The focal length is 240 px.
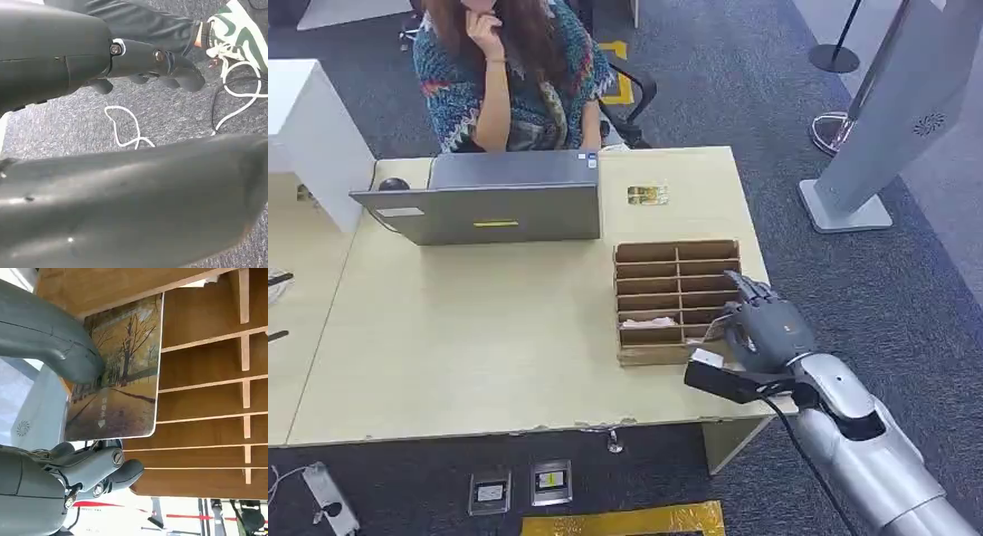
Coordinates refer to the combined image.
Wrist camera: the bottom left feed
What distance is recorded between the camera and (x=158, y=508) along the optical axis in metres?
3.35

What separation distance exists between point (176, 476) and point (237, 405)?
9.8cm

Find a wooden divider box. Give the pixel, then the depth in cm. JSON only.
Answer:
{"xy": [247, 408], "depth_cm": 15.6}

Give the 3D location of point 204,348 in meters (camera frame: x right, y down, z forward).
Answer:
(0.042, -0.033, 0.155)

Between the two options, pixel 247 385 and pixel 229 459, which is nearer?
pixel 247 385

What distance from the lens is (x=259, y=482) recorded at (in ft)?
0.68

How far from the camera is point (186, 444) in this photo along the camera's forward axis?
0.601 feet

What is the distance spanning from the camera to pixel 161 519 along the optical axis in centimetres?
324.2

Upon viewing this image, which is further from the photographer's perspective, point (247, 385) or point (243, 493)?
point (243, 493)

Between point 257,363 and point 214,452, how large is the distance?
0.09 meters

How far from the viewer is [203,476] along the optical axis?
0.727 ft

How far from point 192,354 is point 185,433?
2.41 inches

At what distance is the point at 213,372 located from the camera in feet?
0.48

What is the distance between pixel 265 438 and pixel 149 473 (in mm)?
106

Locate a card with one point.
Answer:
[120,374]

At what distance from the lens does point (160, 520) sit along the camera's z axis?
3.23 metres

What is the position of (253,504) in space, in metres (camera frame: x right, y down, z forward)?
(0.798, 0.696, 1.774)

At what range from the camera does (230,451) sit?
0.20m
